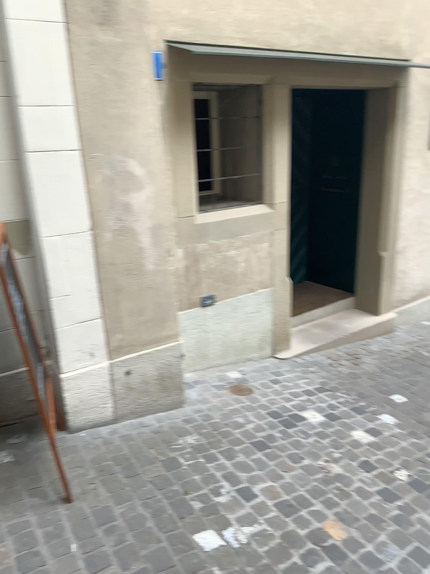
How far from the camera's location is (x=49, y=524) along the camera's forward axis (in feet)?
6.47

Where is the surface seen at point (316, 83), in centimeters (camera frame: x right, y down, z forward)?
(75, -146, 352)

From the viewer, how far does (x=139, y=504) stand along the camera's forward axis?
2125 mm

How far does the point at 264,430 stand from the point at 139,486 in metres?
0.88

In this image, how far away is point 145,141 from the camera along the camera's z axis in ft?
8.20

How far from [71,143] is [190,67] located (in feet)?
3.64

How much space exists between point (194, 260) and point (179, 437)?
1195 mm

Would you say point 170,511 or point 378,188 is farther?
point 378,188

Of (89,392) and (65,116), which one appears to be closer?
(65,116)

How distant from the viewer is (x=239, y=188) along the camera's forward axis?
3854 millimetres

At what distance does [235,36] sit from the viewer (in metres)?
3.08

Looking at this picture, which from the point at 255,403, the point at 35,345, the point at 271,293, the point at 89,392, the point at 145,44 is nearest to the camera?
the point at 35,345

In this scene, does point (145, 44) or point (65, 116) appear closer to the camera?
point (65, 116)

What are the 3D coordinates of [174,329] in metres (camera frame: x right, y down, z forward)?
(-0.23, 0.29, 2.82)

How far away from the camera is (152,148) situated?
2529mm

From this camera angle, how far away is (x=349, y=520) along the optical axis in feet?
7.08

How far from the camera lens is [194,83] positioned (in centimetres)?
315

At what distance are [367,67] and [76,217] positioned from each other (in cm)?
263

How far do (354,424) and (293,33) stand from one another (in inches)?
105

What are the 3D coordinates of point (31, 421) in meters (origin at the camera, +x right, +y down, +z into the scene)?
(-1.01, 0.78, 2.64)

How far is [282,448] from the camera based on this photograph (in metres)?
2.66

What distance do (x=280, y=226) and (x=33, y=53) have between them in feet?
6.85

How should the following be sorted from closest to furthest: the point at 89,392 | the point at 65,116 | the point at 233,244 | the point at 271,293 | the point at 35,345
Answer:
the point at 35,345
the point at 65,116
the point at 89,392
the point at 233,244
the point at 271,293
